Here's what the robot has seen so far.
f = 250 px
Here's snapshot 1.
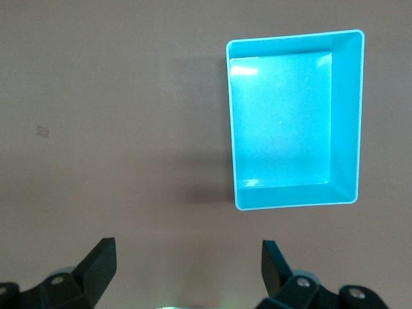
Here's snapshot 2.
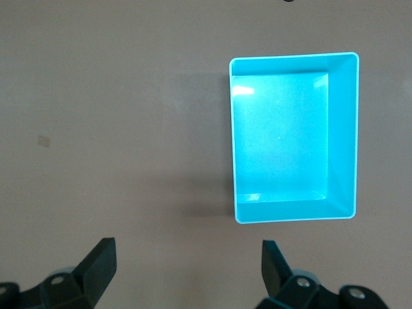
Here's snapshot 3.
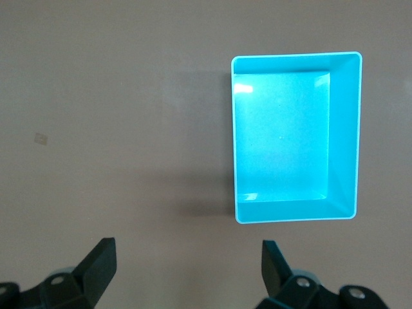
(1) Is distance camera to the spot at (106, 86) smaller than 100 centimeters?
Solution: Yes
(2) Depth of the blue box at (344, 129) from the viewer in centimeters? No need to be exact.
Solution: Around 51 centimeters
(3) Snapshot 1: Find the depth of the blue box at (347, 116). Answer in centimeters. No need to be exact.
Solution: Around 49 centimeters
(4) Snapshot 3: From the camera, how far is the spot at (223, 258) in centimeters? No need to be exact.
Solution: Around 61 centimeters
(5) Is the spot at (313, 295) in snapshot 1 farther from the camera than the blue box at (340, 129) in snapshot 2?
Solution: No
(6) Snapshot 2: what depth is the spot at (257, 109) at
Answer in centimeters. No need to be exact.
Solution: Around 57 centimeters
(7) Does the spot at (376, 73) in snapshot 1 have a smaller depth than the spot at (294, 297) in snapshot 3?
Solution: No
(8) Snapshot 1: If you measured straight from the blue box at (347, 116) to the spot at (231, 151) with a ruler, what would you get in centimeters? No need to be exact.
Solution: Around 25 centimeters
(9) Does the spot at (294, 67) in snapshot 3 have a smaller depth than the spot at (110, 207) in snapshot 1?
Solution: Yes
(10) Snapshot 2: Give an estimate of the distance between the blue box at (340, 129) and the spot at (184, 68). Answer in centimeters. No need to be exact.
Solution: Around 36 centimeters
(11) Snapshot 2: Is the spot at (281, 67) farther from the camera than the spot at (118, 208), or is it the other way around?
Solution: The spot at (118, 208)
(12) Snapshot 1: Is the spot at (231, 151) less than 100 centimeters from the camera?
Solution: Yes
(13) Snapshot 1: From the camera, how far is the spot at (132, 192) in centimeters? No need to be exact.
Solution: Around 60 centimeters
